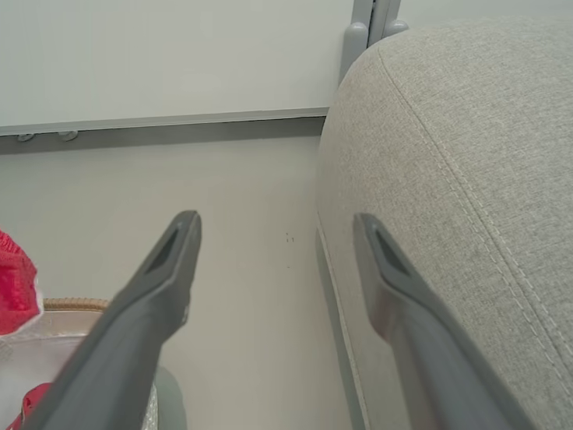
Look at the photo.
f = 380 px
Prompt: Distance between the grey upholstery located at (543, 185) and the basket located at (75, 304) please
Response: roughly 399 mm

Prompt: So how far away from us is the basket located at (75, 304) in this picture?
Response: roughly 373 mm

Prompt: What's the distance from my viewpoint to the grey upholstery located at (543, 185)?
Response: roughly 219 mm

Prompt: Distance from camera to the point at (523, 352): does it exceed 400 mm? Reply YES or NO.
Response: NO

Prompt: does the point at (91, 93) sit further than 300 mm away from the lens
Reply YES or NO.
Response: YES

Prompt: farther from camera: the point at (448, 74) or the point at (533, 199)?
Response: the point at (448, 74)

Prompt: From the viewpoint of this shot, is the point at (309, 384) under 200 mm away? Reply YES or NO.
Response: NO

